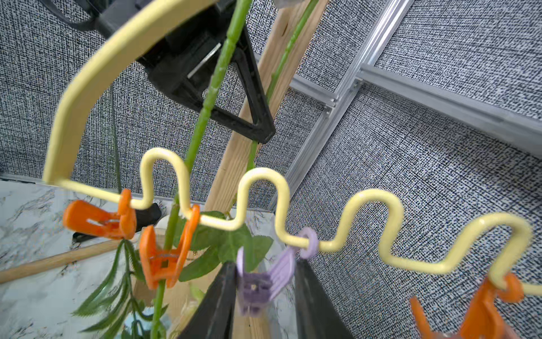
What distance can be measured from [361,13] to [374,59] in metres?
0.096

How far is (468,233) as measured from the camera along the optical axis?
0.315ft

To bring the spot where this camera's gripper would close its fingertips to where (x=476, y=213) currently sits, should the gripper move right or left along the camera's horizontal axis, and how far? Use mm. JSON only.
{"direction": "right", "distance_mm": 305}

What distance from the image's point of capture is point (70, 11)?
0.321m

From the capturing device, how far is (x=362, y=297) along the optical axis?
1.262 ft

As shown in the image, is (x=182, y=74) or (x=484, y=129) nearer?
(x=182, y=74)

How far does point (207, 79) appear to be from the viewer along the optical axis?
113 mm

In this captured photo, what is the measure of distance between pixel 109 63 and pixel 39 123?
53.9cm

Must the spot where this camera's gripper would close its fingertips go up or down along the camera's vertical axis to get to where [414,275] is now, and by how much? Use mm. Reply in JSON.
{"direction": "down", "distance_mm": 124}

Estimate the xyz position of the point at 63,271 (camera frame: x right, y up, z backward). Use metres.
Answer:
(-0.334, -0.165, -0.315)

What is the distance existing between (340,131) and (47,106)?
0.677m

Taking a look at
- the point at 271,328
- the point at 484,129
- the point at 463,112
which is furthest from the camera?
the point at 271,328

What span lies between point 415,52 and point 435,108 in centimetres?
14.8

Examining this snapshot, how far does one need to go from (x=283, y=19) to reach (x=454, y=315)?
436 millimetres

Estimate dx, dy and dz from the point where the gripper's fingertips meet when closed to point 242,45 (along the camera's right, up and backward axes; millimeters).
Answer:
(-13, 117, -17)

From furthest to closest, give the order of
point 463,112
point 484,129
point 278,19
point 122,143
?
point 122,143 → point 463,112 → point 484,129 → point 278,19

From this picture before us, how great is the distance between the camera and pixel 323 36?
1.425ft

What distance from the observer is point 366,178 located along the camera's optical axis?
43.0 cm

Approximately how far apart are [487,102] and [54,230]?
759 millimetres

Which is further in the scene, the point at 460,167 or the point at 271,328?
the point at 271,328

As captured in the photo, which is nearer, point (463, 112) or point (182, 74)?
point (182, 74)

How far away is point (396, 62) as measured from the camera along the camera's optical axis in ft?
1.380

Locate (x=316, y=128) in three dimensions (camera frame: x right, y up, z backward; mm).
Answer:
(147, 99, -542)

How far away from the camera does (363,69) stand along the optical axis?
1.467 ft

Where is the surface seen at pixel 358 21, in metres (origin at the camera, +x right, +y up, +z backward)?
(0.216, 0.307, -0.435)

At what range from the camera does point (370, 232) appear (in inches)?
15.78

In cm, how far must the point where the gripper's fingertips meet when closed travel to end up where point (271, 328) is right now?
39.6
